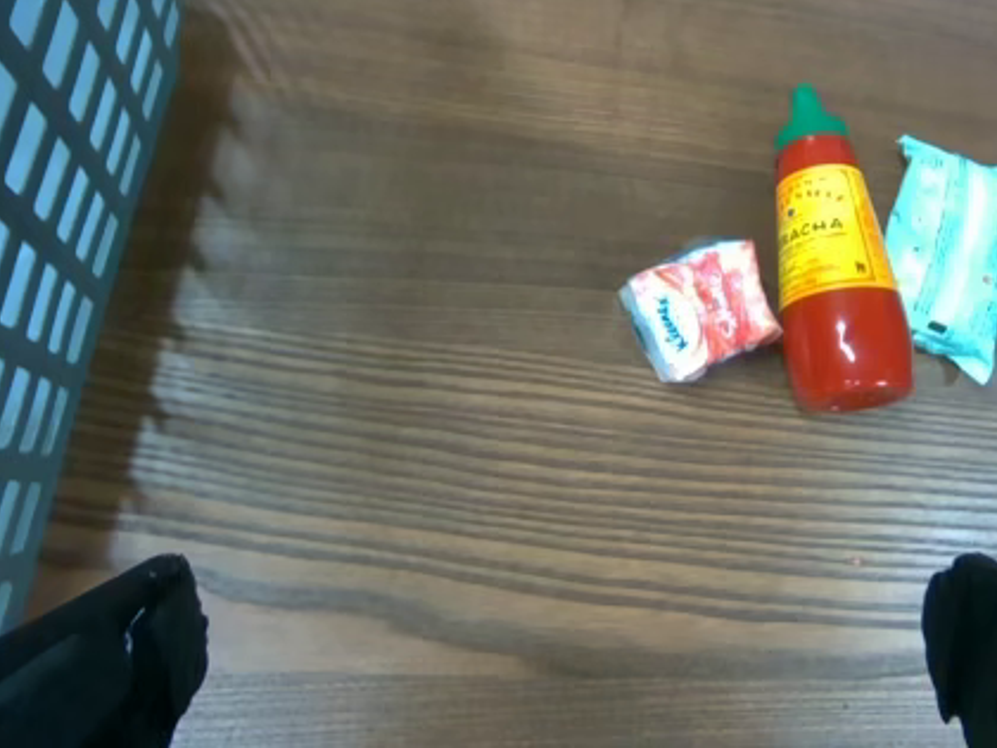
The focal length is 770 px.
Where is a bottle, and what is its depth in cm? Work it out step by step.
Pixel: (841, 300)
Endpoints: (779, 251), (881, 244)
Size in pixels = √((881 − 779)² + (251 − 244)²) = 102 px
Real size ≈ 4.8 cm
Depth = focal length × real size ÷ size in pixels = 770 × 4.8 ÷ 102 = 36.2 cm
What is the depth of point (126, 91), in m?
0.298
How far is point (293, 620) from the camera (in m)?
0.337
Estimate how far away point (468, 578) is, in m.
0.356
